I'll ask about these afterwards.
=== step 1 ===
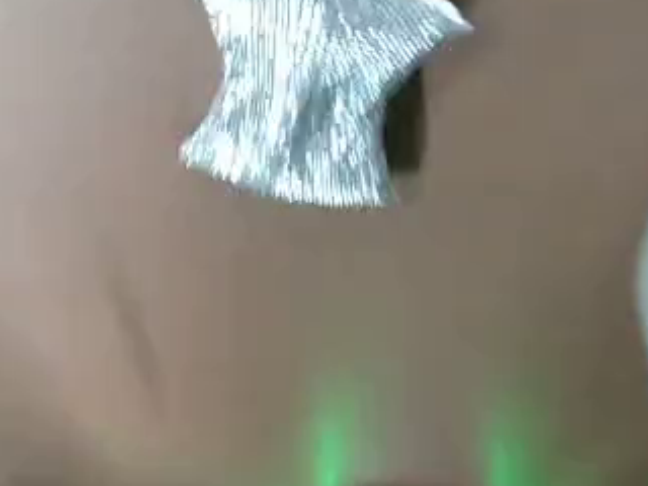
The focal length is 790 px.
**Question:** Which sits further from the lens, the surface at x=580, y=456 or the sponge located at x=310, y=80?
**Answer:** surface at x=580, y=456

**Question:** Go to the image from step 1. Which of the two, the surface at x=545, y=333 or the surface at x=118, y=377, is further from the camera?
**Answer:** surface at x=118, y=377

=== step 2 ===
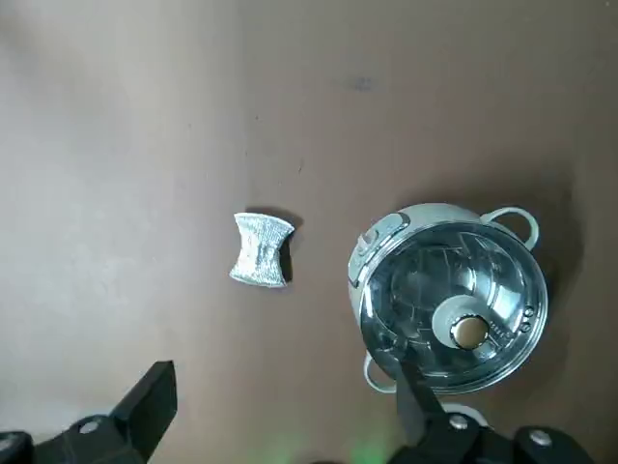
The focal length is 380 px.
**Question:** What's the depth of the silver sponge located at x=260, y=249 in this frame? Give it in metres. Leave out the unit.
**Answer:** 0.585

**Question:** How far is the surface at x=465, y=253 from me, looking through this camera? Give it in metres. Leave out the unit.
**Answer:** 0.555

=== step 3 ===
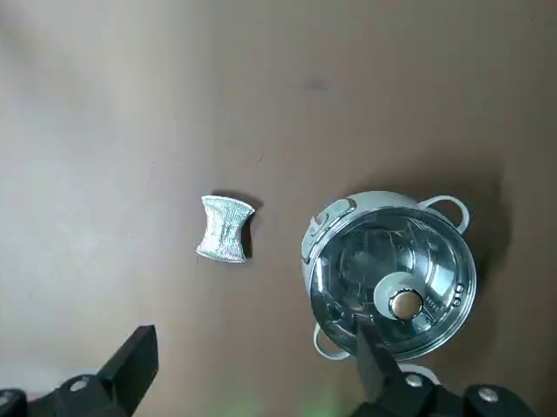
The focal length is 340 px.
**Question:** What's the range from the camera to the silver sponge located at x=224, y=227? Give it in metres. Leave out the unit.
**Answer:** 0.593

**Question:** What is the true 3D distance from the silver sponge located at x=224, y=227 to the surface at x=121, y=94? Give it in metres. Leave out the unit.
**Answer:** 0.285

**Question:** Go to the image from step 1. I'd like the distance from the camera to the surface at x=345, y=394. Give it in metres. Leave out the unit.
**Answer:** 0.496

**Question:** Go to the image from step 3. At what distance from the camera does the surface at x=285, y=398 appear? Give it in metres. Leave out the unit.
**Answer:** 0.678

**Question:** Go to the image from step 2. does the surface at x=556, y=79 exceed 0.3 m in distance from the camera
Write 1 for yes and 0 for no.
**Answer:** 1

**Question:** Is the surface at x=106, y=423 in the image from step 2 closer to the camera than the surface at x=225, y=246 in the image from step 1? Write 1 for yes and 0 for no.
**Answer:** 1

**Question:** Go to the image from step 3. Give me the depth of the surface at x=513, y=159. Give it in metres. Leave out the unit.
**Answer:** 0.574

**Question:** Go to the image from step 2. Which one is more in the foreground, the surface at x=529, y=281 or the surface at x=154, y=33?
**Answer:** surface at x=529, y=281

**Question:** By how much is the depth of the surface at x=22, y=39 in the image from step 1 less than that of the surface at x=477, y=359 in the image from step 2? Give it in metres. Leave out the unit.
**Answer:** 0.205

